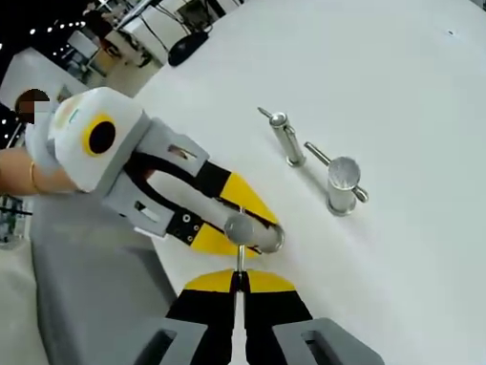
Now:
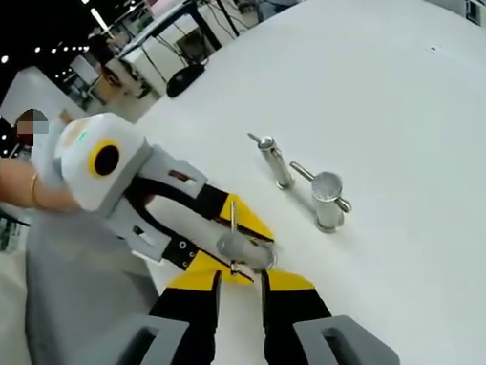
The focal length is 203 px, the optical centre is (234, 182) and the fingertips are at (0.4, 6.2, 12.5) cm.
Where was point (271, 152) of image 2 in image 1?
[284, 129]
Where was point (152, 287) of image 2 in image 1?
[157, 261]
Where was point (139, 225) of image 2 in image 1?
[141, 201]
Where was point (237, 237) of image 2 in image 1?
[245, 219]
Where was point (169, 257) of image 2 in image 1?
[173, 232]
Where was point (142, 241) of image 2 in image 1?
[145, 217]
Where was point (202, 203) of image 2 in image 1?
[203, 182]
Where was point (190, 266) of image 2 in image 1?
[195, 240]
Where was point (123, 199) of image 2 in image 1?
[122, 174]
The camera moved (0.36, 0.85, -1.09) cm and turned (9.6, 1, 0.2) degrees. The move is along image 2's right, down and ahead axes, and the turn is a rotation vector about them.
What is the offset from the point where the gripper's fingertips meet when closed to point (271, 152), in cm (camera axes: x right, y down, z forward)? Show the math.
In image 1: (284, 129)
Lens distortion: too large to triangulate
Estimated depth ≈ 14.7 cm
Right of the camera = (x - centre x) · depth / focal length = (271 - 234) · 14.7 / 203 = 2.7 cm
Down from the camera = (y - centre y) · depth / focal length = (152 - 182) · 14.7 / 203 = -2.2 cm
Offset = (right, down, depth) - fingertips = (2.7, -2.2, 14.7) - (0.4, 6.2, 12.5) = (2.3, -8.4, 2.2) cm
Between the fingers? no
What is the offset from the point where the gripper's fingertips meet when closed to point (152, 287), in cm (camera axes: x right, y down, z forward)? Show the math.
In image 1: (157, 261)
Lens distortion: too large to triangulate
Estimated depth ≈ 23.4 cm
Right of the camera ≈ -11.2 cm
Down from the camera ≈ 14.4 cm
Offset = (right, down, depth) - fingertips = (-11.2, 14.4, 23.4) - (0.4, 6.2, 12.5) = (-11.6, 8.2, 10.9) cm
Between the fingers? no
